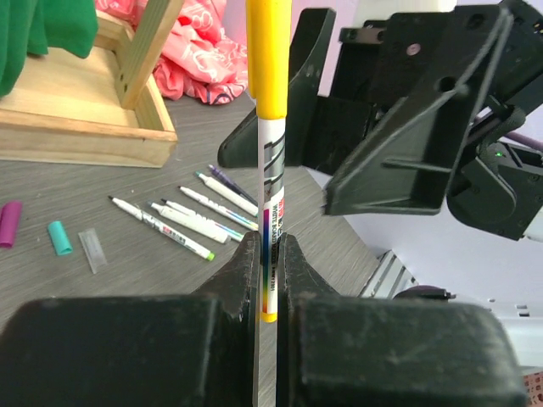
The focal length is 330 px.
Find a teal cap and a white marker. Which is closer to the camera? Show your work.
Teal cap: at (59, 237), depth ≈ 29.7 cm
White marker: at (137, 212), depth ≈ 36.4 cm
Depths: 29.7 < 36.4
Answer: teal cap
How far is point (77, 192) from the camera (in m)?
0.342
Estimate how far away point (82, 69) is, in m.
0.438
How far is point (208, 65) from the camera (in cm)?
52.6
